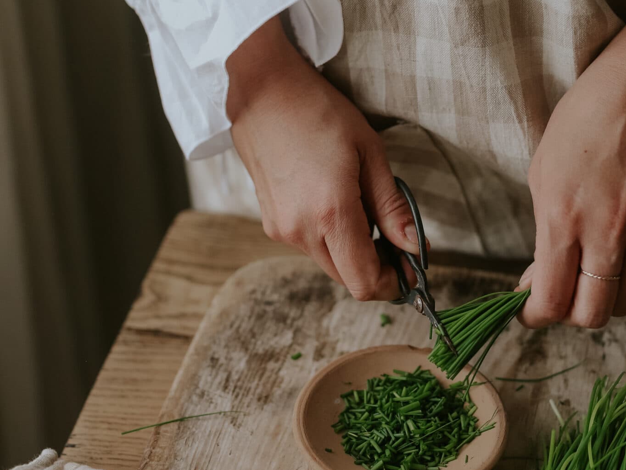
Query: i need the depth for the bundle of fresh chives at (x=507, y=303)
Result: roughly 25 inches
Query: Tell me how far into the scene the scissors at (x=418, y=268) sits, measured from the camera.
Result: roughly 25 inches
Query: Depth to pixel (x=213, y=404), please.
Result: roughly 25 inches
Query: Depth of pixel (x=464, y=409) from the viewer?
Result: roughly 25 inches
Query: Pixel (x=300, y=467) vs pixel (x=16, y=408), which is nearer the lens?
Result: pixel (x=300, y=467)
